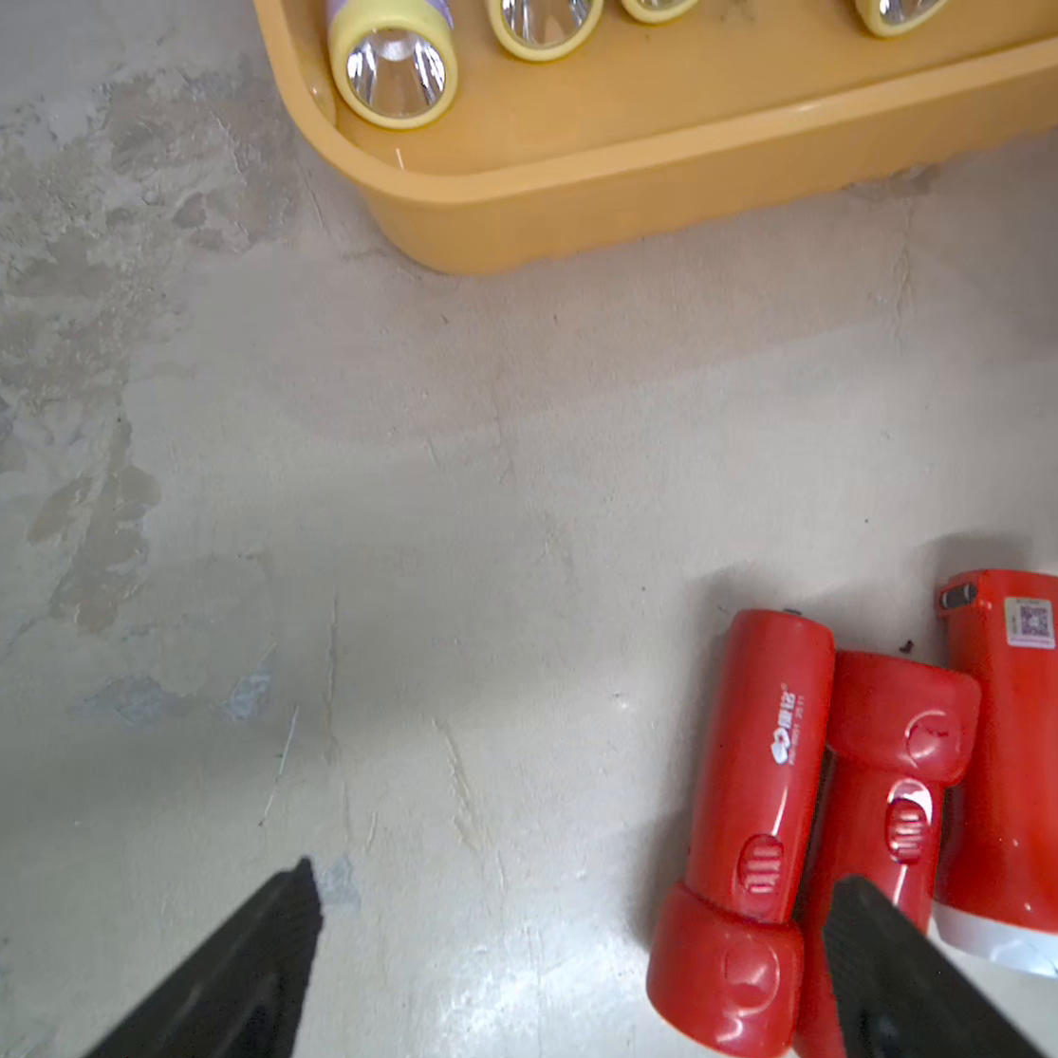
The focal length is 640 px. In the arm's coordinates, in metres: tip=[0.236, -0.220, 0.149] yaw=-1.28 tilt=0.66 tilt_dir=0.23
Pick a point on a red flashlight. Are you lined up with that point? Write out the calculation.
Red flashlight: pixel (723, 978)
Where the gripper would land if lowered vertically: (563, 781)
Error right in the image ≈ 0.045 m
Error up in the image ≈ -0.046 m
Image right, in the arm's axes = (cos(yaw), sin(yaw)) = (cos(-1.28), sin(-1.28)) = (0.287, -0.958)
Image up, in the arm's axes = (-sin(yaw), cos(yaw)) = (0.958, 0.287)
Move = error right × image right + error up × image up = 0.045 × (0.287, -0.958) + (-0.046) × (0.958, 0.287) = (-0.031, -0.056) m
New position = tip + move = (0.236, -0.220) + (-0.031, -0.056) = (0.205, -0.276) m
Length of the move = √((-0.031)² + (-0.056)²) = 0.064 m
Lined up (within 0.02 m)? 0.064 ≥ 0.02, so no
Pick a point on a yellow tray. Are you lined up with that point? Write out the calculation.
Yellow tray: pixel (742, 124)
Where the gripper would land if lowered vertically: (563, 781)
Error right in the image ≈ 0.050 m
Error up in the image ≈ 0.178 m
Image right, in the arm's axes = (cos(yaw), sin(yaw)) = (cos(-1.28), sin(-1.28)) = (0.287, -0.958)
Image up, in the arm's axes = (-sin(yaw), cos(yaw)) = (0.958, 0.287)
Move = error right × image right + error up × image up = 0.050 × (0.287, -0.958) + 0.178 × (0.958, 0.287) = (0.185, 0.003) m
New position = tip + move = (0.236, -0.220) + (0.185, 0.003) = (0.421, -0.217) m
Length of the move = √(0.185² + 0.003²) = 0.185 m
Lined up (within 0.02 m)? 0.185 ≥ 0.02, so no
